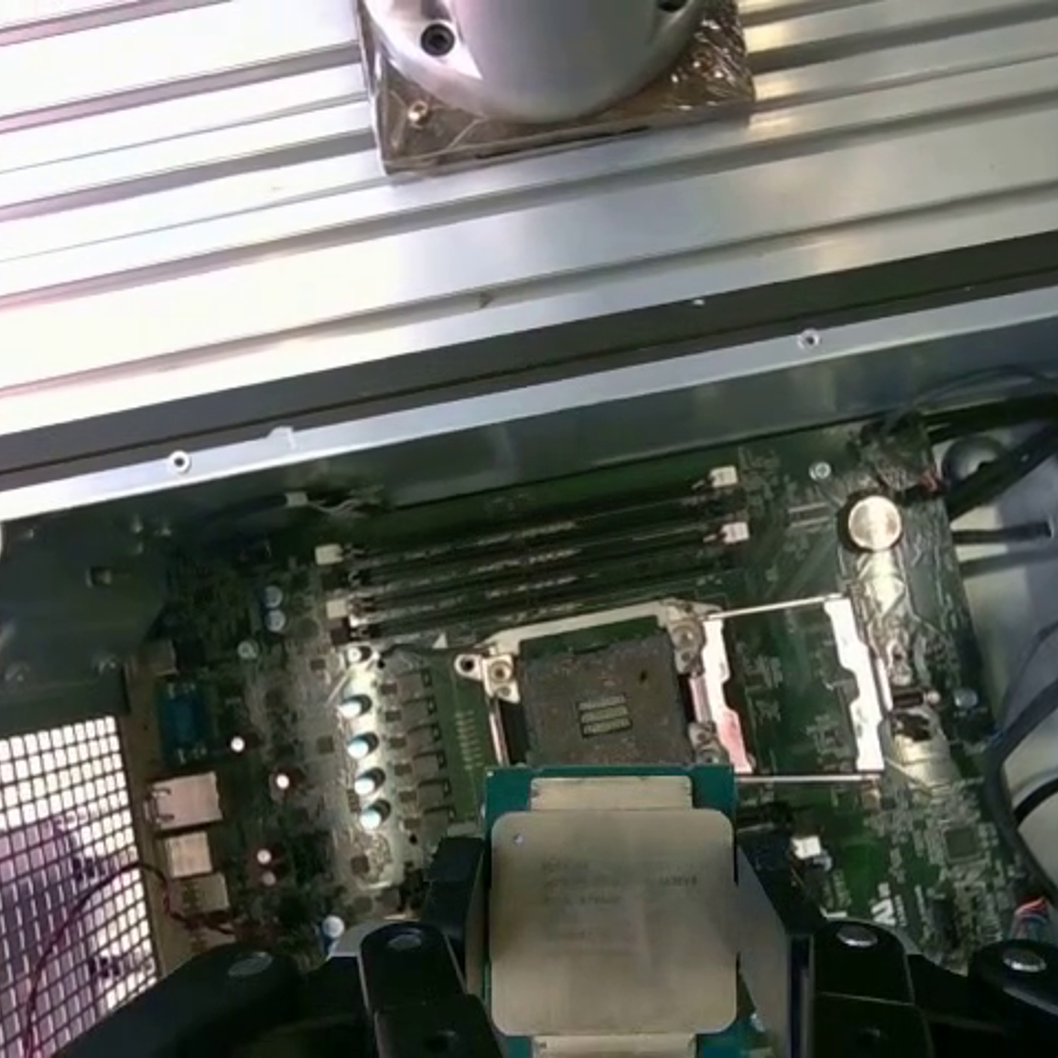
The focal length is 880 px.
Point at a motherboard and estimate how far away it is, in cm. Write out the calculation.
Position in the image: (750, 607)
Edge pixels: (165, 778), (980, 687)
Apparent size = sqrt((980 - 165)^2 + (778 - 687)^2) = 820 px
Actual size: about 29.8 cm
Distance = focal length * actual size / apparent size = 880 * 29.8 / 820 = 32.0 cm
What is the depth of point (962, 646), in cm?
32.8
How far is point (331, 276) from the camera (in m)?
0.37
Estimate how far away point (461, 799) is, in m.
0.33
